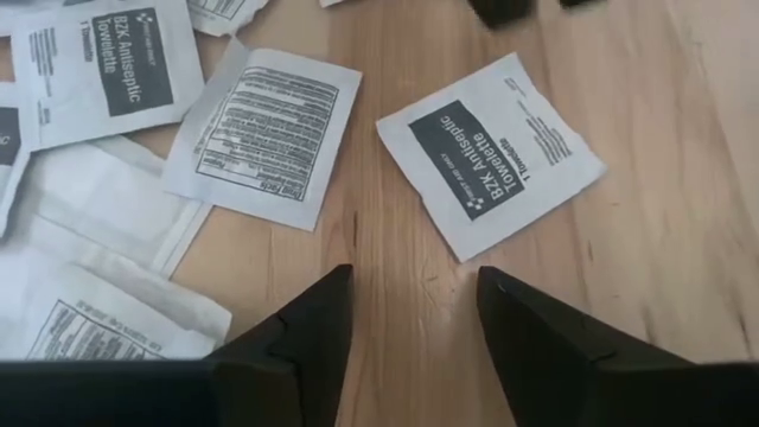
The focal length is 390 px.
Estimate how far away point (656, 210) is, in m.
0.113
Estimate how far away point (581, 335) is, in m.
0.068
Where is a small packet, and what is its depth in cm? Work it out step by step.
Pixel: (107, 63)
Edges: (16, 84), (195, 48)
Size in pixels = √((195 - 16)² + (84 - 48)²) = 183 px
True size ≈ 5.7 cm
Distance = focal length · true size / size in pixels = 390 · 5.7 / 183 = 12.1 cm
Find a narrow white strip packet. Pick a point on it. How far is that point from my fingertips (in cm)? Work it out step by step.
Where the fingertips would meet: at (426, 279), depth ≈ 10.9 cm
Narrow white strip packet: at (493, 159), depth ≈ 11.7 cm
Ahead = object depth - fingertip depth = 11.7 - 10.9 = 0.8 cm
Right of the fingertips ≈ 2.1 cm
Down from the fingertips ≈ -3.5 cm
Distance = √(ahead² + right² + down²) = √(0.8² + 2.1² + (-3.5)²) = 4.2 cm
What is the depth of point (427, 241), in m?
0.111
